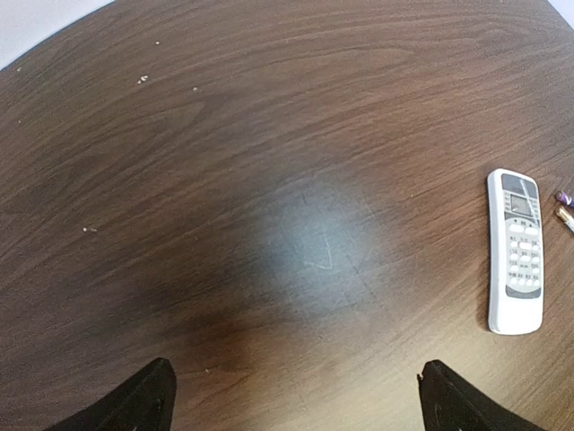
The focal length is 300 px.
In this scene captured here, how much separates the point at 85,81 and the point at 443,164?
345 millimetres

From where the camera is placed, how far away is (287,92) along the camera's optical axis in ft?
0.757

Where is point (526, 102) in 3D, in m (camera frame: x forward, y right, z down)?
(0.253, 0.263, -0.137)

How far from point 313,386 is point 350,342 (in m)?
0.038

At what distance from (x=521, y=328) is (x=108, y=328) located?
1.012 feet

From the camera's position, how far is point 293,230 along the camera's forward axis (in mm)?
204

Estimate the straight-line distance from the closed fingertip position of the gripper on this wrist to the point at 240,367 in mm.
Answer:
102

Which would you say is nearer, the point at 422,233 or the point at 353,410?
the point at 353,410

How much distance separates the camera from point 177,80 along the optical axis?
231 millimetres

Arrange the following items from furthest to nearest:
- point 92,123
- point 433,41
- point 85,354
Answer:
1. point 433,41
2. point 92,123
3. point 85,354

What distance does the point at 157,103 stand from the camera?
0.224m

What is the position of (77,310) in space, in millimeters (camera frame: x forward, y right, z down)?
(181, -163, 65)

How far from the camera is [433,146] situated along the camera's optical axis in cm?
22.7

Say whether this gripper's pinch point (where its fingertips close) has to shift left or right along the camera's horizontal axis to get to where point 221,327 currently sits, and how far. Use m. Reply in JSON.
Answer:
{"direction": "left", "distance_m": 0.049}

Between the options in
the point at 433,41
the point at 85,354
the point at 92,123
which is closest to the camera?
the point at 85,354

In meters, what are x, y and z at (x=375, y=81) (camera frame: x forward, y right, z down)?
(0.239, 0.071, -0.126)

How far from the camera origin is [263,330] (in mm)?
187

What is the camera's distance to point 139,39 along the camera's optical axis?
243 mm

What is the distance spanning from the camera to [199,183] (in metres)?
0.208

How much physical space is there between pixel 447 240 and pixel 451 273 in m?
0.025

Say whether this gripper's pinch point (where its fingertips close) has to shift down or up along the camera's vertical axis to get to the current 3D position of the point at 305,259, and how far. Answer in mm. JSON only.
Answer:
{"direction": "up", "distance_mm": 29}

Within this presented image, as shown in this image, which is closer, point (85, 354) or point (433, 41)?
point (85, 354)

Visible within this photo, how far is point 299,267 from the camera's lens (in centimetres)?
19.8

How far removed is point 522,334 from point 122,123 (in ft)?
1.257

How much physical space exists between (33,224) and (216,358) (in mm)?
195

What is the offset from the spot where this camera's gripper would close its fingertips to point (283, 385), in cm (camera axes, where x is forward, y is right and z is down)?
(8.6, -0.8, 5.3)

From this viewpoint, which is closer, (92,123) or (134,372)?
(134,372)
